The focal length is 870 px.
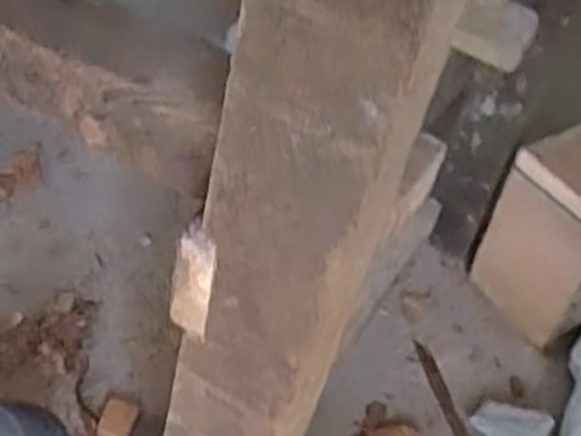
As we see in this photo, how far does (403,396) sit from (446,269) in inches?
6.57

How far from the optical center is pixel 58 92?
393mm

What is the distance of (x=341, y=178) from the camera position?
0.29 meters

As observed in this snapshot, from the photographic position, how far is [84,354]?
72.9 cm

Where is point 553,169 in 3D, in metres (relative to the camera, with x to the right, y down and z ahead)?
(0.219, -0.039, 0.738)

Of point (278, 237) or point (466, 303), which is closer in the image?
point (278, 237)

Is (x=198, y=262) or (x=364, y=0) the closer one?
(x=364, y=0)

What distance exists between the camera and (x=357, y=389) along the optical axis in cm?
74.3

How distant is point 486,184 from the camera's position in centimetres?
82.5

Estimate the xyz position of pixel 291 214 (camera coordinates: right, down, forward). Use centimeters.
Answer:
(0.0, -0.1, 30.5)

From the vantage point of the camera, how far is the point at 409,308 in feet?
2.67

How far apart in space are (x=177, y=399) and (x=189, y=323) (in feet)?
0.17

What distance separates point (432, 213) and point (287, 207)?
0.57 meters

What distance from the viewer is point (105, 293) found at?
2.639ft

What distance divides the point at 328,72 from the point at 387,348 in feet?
1.77

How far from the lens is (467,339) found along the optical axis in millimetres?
807

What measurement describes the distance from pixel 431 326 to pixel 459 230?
0.11 m

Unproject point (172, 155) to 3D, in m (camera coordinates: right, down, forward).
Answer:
(-0.054, -0.028, 0.395)

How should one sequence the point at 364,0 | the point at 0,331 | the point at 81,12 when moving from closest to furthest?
1. the point at 364,0
2. the point at 81,12
3. the point at 0,331

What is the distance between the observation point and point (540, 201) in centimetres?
75.2

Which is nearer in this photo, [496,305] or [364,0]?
[364,0]

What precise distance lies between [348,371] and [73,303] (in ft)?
0.82

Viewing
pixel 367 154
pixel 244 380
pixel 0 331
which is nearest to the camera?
pixel 367 154
